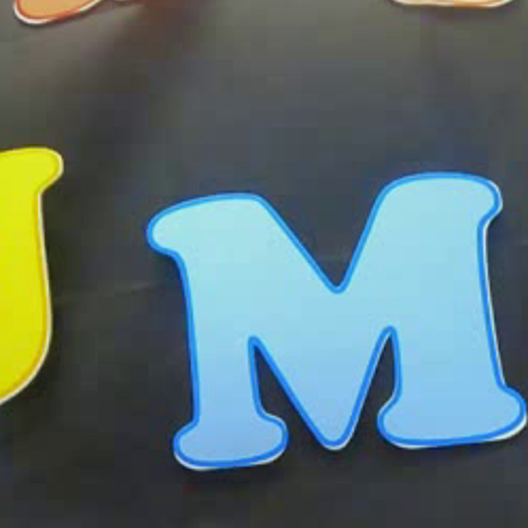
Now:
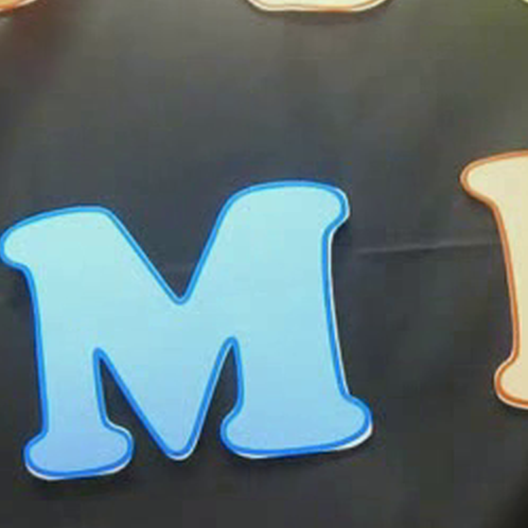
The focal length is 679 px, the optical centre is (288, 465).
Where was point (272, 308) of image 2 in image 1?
[429, 298]
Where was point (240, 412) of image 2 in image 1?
[397, 402]
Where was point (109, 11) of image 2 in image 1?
[242, 1]
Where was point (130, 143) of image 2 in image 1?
[276, 131]
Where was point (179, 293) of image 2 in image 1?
[335, 282]
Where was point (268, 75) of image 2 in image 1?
[408, 67]
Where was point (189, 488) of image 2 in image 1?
[343, 479]
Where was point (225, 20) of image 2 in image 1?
[362, 12]
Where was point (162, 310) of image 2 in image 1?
[318, 298]
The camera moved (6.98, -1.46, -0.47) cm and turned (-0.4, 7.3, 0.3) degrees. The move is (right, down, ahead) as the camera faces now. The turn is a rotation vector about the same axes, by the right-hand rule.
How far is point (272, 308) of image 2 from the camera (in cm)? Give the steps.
Match in image 1: (429, 298)
Lens distortion: too large to triangulate
Depth by eye ~ 62.4 cm
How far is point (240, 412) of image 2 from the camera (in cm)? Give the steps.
Match in image 1: (397, 402)
Lens distortion: too large to triangulate
Depth by eye ~ 64.3 cm
